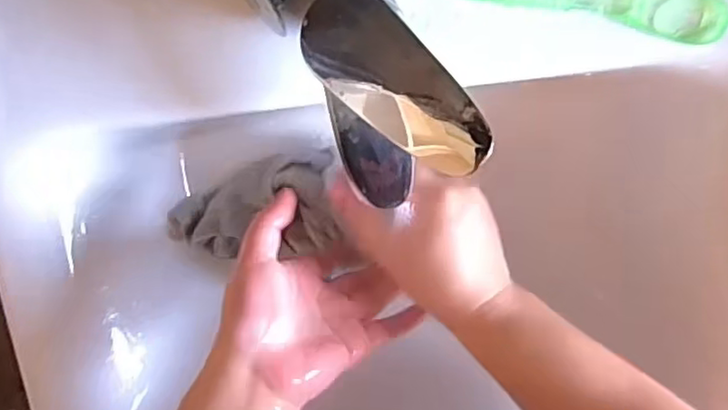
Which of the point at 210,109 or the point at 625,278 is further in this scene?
the point at 625,278

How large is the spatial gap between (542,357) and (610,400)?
0.04 m

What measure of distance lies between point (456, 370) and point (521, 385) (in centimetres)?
9.1

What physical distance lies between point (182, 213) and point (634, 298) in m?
0.35

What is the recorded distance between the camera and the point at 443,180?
0.40 metres

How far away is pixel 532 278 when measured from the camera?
488 millimetres

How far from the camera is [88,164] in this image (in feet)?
1.52

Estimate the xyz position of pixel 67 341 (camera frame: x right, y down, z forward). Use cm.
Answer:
(-21.1, 9.7, 46.9)

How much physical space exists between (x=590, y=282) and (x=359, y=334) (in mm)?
181

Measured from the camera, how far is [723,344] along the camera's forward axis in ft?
1.56

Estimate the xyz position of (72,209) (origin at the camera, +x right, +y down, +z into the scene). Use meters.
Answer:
(-0.206, 0.003, 0.463)

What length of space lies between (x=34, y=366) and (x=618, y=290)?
0.42 metres

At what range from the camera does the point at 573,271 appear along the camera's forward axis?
0.48m

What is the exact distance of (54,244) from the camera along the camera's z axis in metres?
0.46

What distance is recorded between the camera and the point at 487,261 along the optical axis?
41.6cm

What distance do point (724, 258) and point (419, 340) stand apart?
0.23 meters

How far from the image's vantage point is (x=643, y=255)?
47.9cm

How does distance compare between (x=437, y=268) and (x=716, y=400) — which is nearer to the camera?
(x=437, y=268)

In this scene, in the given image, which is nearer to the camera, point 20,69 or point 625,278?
point 20,69

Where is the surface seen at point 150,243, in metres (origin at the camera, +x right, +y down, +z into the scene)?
(-0.164, 0.029, 0.502)

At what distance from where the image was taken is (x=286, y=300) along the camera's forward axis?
405 millimetres
